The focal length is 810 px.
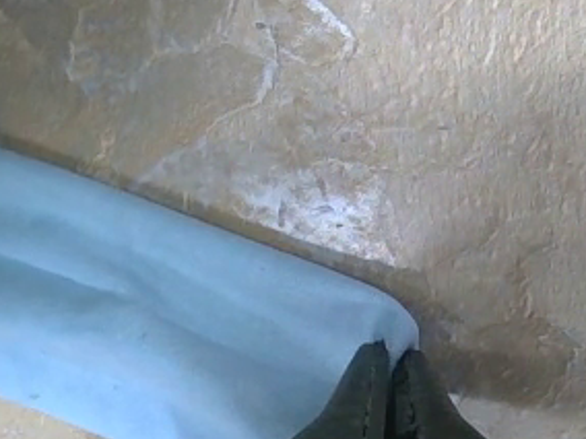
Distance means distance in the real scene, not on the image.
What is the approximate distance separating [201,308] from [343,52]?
0.056 metres

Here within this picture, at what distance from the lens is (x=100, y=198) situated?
158 mm

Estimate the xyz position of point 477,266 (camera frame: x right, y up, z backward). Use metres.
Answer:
(0.032, -0.008, -0.137)

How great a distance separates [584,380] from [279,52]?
0.252ft

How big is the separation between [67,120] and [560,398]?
103 mm

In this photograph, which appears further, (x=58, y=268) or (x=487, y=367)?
(x=58, y=268)

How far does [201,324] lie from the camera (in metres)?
0.158

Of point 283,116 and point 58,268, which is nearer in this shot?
point 283,116

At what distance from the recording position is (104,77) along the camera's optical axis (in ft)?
0.496

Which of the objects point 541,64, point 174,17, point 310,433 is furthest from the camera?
point 174,17

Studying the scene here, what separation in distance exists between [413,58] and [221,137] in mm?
38

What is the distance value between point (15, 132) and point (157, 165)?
0.098 feet

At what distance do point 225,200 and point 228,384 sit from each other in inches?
1.38

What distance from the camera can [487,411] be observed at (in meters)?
0.146

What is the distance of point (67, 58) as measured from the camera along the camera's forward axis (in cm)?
15.3

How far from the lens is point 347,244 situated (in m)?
0.144

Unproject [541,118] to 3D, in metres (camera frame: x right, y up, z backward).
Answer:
(0.039, 0.016, -0.124)

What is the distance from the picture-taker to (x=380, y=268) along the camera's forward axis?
0.472 feet

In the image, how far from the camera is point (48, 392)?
0.177 meters

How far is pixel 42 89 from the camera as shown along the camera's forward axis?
0.515 feet

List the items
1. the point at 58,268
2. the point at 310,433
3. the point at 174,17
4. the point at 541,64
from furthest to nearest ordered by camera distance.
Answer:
1. the point at 58,268
2. the point at 174,17
3. the point at 541,64
4. the point at 310,433

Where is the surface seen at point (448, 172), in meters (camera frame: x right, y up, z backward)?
(0.026, 0.008, -0.133)

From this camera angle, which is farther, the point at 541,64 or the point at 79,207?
the point at 79,207
